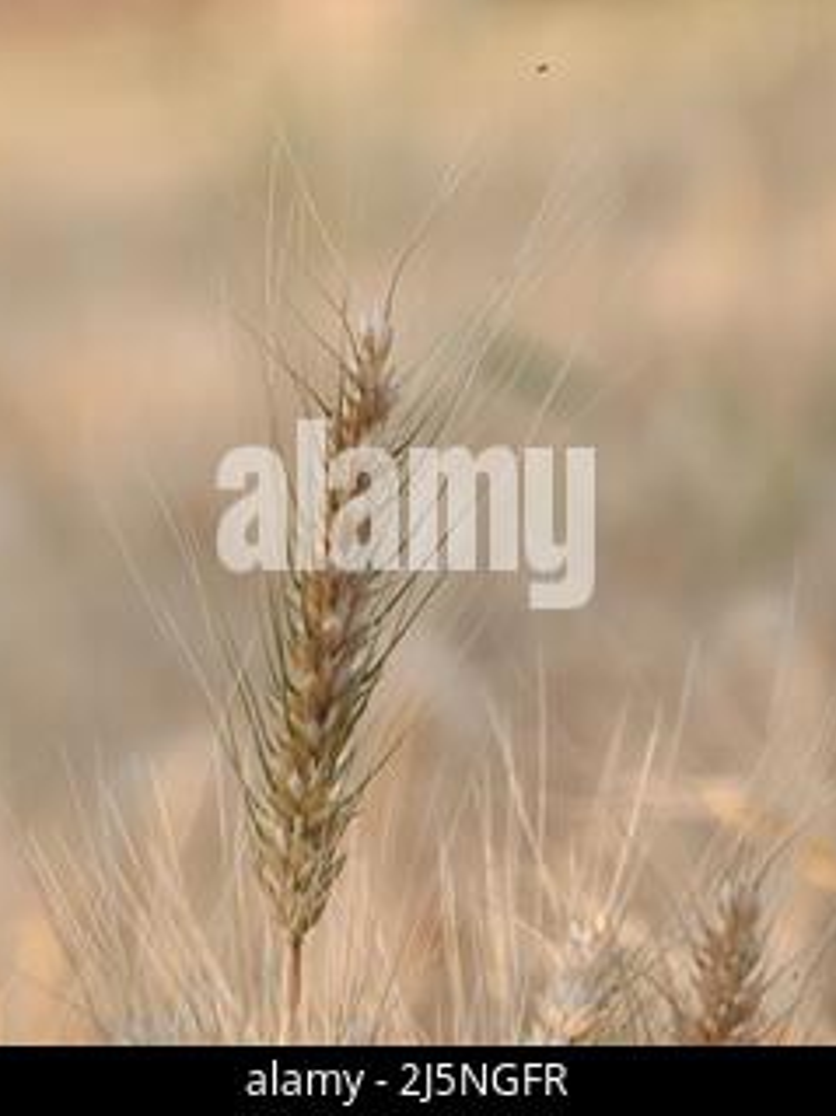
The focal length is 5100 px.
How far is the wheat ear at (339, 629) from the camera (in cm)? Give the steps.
Opposite edges: (385, 313), (289, 1035)
True size ≈ 10.8 cm
Apparent size = √((385 − 289)² + (1035 − 313)²) = 728 px
Depth = focal length × true size ÷ apparent size = 5100 × 10.8 ÷ 728 = 75.7 cm
